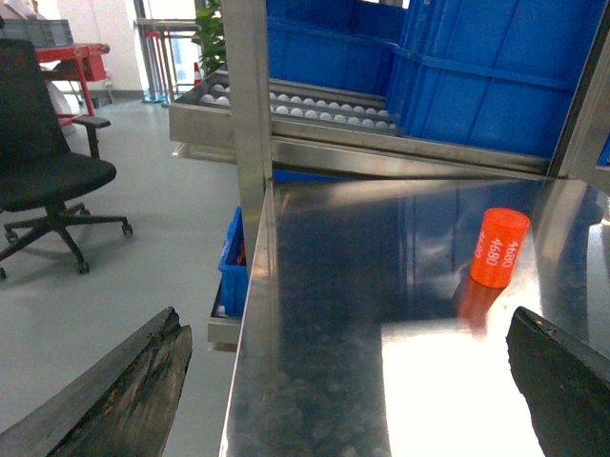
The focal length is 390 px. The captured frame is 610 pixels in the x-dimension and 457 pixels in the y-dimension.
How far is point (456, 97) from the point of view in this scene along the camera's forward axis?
0.77m

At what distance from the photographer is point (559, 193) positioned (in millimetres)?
696

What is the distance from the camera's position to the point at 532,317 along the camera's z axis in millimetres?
93

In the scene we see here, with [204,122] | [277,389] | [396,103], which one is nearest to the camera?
[277,389]

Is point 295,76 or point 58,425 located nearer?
point 58,425

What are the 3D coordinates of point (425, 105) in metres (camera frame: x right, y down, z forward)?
(0.232, -0.271, 0.779)

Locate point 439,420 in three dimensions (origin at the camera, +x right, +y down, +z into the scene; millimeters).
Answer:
(102, 146, 303)

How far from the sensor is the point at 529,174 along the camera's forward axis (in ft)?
2.54

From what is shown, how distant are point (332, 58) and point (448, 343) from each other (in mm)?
1018

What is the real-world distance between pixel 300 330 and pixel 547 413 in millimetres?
319

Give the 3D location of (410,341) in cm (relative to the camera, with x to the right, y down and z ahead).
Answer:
(9.7, 10.3, 37.7)

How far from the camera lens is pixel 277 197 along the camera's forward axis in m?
0.67

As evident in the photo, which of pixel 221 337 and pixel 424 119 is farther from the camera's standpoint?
pixel 221 337

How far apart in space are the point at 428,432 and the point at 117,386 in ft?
0.93

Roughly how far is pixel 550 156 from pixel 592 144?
10.1 centimetres

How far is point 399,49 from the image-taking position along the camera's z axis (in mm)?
905

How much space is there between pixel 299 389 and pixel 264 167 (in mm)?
480

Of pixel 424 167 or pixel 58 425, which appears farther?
pixel 424 167

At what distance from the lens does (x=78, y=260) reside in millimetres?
1799

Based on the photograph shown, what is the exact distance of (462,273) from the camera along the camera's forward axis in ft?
1.56

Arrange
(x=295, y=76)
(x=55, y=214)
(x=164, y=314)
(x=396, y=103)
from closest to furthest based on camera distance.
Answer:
(x=164, y=314) < (x=396, y=103) < (x=295, y=76) < (x=55, y=214)

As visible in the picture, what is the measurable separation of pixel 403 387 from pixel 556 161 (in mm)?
655

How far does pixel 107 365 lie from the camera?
0.08 m
